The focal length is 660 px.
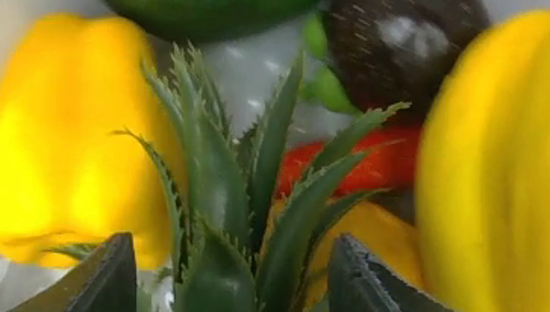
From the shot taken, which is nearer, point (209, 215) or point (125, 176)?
point (209, 215)

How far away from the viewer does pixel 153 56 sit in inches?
9.48

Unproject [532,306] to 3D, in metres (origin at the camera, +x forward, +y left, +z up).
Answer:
(0.174, -0.067, -0.039)

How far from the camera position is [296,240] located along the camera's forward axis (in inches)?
7.13

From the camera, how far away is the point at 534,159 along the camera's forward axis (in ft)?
0.585

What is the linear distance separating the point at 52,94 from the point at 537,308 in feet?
0.517

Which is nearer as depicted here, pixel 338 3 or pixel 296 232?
pixel 296 232

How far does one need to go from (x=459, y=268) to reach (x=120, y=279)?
10.0cm

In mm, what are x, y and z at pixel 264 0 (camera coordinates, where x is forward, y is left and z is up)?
(239, 4, 56)

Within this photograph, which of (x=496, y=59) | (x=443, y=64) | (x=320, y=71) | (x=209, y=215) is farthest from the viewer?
(x=320, y=71)

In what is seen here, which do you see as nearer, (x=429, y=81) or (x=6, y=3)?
(x=6, y=3)

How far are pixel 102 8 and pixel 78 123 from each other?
0.059 meters

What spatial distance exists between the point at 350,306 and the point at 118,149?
0.386 ft

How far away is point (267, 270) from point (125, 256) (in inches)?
2.28

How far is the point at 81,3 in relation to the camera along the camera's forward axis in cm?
23.6

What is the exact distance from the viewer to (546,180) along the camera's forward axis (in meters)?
0.176

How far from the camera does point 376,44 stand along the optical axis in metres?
0.225

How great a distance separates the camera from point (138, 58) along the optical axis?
0.737 ft

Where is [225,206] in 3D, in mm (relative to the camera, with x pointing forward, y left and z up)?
(173, 13, -14)

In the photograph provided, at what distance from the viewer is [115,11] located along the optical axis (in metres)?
0.242

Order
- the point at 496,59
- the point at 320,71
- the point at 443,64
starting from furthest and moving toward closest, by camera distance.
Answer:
the point at 320,71 > the point at 443,64 > the point at 496,59

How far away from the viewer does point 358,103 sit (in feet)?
0.780
